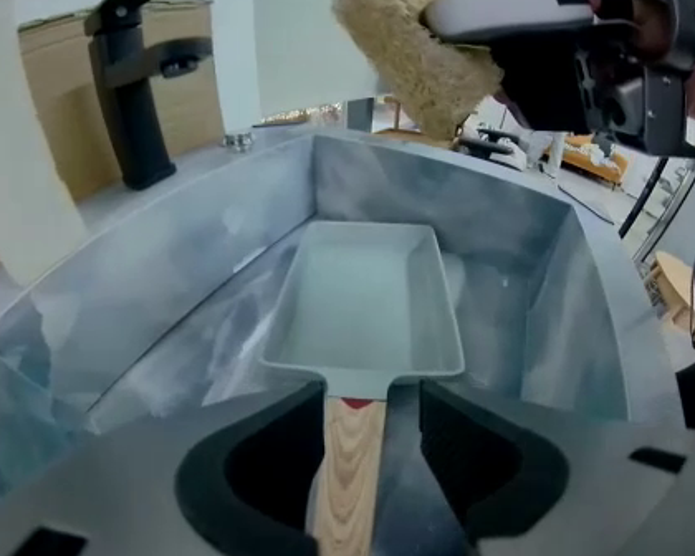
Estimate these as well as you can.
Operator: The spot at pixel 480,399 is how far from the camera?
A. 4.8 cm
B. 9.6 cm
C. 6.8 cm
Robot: C. 6.8 cm
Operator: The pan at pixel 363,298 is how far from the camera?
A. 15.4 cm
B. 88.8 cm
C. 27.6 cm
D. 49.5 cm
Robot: C. 27.6 cm
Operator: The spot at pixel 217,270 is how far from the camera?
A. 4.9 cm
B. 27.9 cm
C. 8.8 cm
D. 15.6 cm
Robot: B. 27.9 cm
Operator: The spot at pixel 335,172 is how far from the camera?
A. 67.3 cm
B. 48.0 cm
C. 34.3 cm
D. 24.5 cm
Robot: C. 34.3 cm
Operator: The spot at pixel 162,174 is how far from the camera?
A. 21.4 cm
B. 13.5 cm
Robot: A. 21.4 cm
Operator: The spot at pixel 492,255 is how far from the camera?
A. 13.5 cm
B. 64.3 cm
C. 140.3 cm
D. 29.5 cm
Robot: D. 29.5 cm
